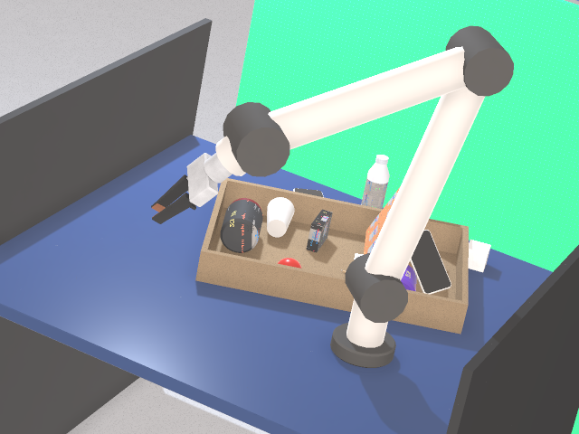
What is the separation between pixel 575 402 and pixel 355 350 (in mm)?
850

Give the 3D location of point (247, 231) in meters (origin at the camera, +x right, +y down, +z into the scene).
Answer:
(-0.096, 0.034, 4.209)

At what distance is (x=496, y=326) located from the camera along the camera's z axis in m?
4.151

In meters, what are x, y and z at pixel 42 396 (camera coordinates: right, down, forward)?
(-0.607, 0.442, 4.545)

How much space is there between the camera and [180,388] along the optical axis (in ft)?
12.170

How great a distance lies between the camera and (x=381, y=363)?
388.8cm

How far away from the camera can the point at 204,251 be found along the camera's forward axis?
406.0 cm

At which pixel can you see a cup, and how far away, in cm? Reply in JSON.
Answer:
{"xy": [279, 216], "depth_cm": 431.7}

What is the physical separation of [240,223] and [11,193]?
1.727 ft

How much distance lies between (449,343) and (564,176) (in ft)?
2.669

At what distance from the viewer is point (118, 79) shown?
4.312 meters

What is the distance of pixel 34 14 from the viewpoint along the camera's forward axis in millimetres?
7338

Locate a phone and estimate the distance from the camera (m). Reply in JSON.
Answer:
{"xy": [429, 266], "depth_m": 4.134}

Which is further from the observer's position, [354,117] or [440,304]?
[440,304]

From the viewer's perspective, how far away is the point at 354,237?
4.420 meters

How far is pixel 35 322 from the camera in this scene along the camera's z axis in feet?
12.547

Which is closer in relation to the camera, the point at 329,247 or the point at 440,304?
the point at 440,304

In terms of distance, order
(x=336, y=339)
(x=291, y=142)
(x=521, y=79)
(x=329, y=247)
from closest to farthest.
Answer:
(x=291, y=142) < (x=336, y=339) < (x=329, y=247) < (x=521, y=79)

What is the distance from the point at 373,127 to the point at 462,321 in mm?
941
